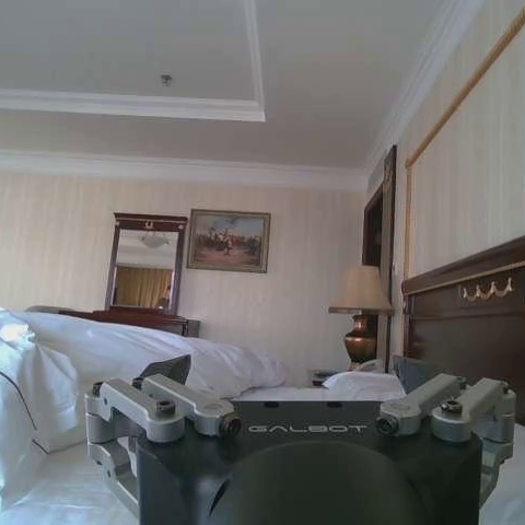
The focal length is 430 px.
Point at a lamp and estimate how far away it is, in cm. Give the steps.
Position in the image: (362, 298)
Opposite edges: (346, 272), (374, 348)
Size in the image = √((374 - 346)² + (348 - 272)²) = 81 px
Physical size ≈ 52.5 cm
Distance = focal length × physical size / size in the image = 430 × 52.5 / 81 = 278.7 cm
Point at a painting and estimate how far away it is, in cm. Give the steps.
Position in the image: (229, 241)
Opposite edges: (191, 238), (268, 243)
Size in the image = √((268 - 191)² + (243 - 238)²) = 77 px
Physical size ≈ 76.4 cm
Distance = focal length × physical size / size in the image = 430 × 76.4 / 77 = 426.6 cm
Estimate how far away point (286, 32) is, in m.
2.34
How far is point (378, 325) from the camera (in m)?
3.14
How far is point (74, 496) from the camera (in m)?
0.71
